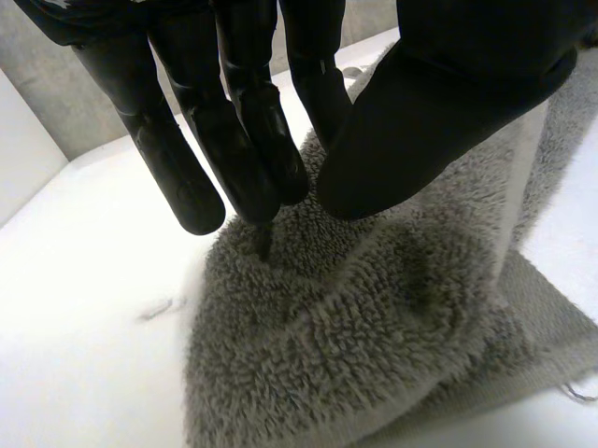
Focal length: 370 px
Input: How far does the camera sit from pixel (120,124)?
Output: 667 mm.
Input: Where along the depth axis is pixel (69,195), counting from the camera?
Output: 487 mm.
Input: How far back from the lens is pixel (388,28)?
Output: 678 mm.
Input: What's the distance from my viewpoint to pixel (80,117)?
Output: 648 mm.
Input: Taking 300 mm as the threshold, is pixel (7,118) beyond it from the camera? True or false?
Output: True.
Input: How far is pixel (32,131) from where the picture was taken?
Output: 593 mm.
